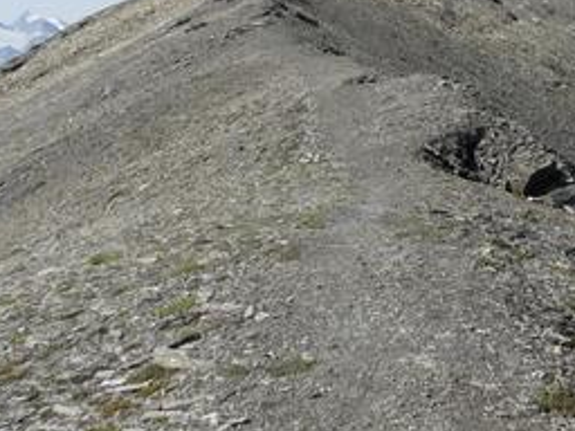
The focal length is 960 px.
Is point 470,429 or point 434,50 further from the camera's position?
point 434,50

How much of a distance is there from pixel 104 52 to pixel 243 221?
39504 mm

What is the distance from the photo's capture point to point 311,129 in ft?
106

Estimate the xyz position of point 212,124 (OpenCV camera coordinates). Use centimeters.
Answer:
(-281, -348, 3692)

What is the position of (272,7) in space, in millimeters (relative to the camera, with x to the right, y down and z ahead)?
(-791, -10956, 50309)

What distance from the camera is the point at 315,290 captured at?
19933mm

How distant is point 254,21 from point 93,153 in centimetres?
1314

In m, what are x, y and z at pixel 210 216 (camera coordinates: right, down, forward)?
(-2.03, -0.02, 26.38)

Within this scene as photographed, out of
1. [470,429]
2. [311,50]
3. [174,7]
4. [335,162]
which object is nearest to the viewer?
[470,429]

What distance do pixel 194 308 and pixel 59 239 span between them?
11.2 meters

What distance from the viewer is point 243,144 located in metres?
32.9

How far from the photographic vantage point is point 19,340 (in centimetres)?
2068

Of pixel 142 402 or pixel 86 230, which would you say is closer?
pixel 142 402

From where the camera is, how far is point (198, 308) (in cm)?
1983

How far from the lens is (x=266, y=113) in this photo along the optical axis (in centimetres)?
3561

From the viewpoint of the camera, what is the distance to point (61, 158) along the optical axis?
4061 cm

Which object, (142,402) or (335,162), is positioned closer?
(142,402)

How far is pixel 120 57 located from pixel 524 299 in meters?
39.4

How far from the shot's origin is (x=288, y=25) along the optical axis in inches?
1895

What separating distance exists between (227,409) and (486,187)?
14690 millimetres

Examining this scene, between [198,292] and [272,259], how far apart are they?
208 centimetres

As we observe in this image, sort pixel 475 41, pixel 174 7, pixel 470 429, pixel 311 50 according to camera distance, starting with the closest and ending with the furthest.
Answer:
1. pixel 470 429
2. pixel 311 50
3. pixel 475 41
4. pixel 174 7

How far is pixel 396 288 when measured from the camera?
19488 millimetres
